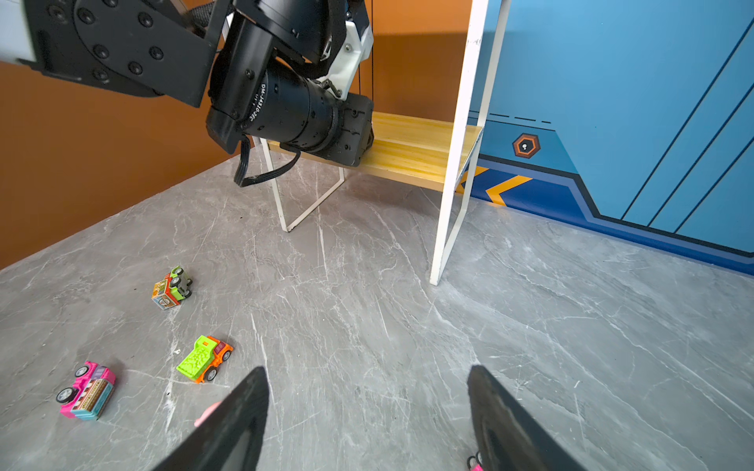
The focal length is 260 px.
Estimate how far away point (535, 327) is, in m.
0.345
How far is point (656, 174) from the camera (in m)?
0.427
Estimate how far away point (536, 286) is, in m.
0.394
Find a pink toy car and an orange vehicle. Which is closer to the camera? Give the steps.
Pink toy car: pixel (82, 399), depth ~ 27.0 cm
Orange vehicle: pixel (210, 352), depth ~ 29.9 cm
Compare the depths: 27.0 < 29.9
Answer: pink toy car
